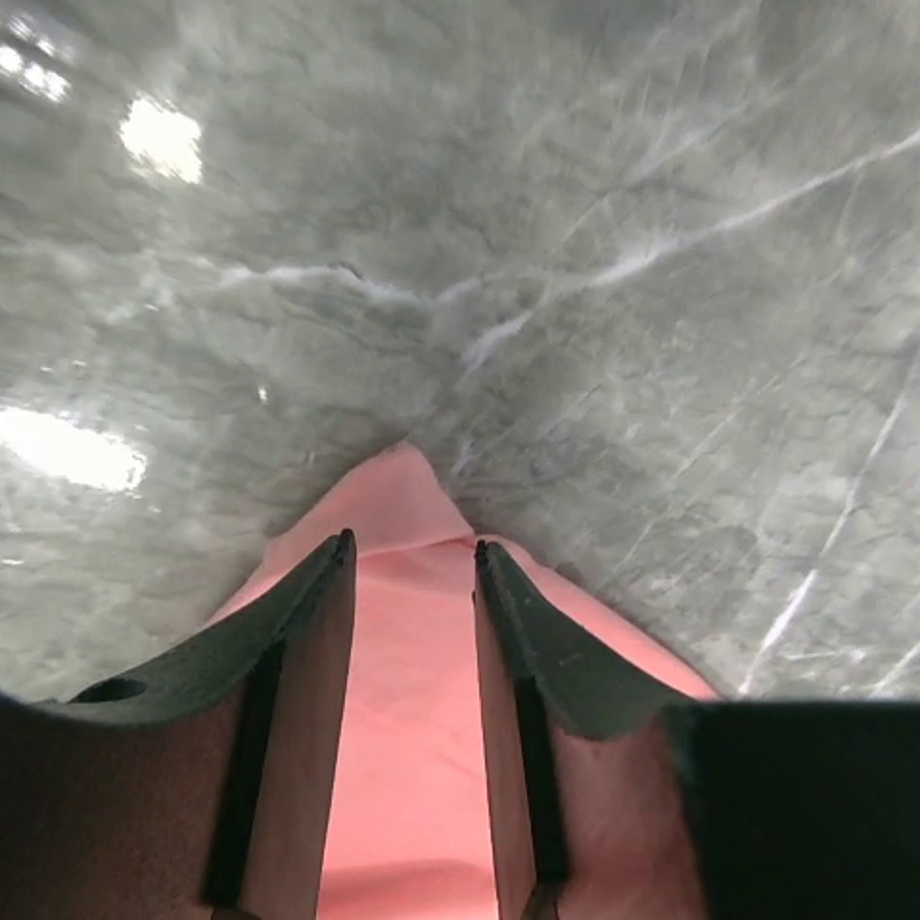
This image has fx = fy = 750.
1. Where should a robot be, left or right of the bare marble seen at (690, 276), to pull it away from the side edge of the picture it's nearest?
Left
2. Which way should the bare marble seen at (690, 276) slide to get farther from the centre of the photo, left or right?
Right
